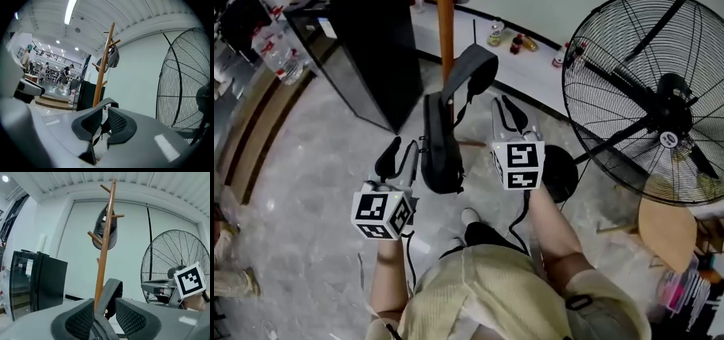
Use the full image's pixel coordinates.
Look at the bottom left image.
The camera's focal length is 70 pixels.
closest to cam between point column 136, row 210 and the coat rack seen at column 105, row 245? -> The coat rack seen at column 105, row 245.
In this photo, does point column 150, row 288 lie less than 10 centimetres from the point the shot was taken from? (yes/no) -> No.
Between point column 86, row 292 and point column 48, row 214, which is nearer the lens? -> Point column 86, row 292.
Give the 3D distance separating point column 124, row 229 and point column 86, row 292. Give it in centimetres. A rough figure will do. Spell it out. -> One hundred thirty-three centimetres.
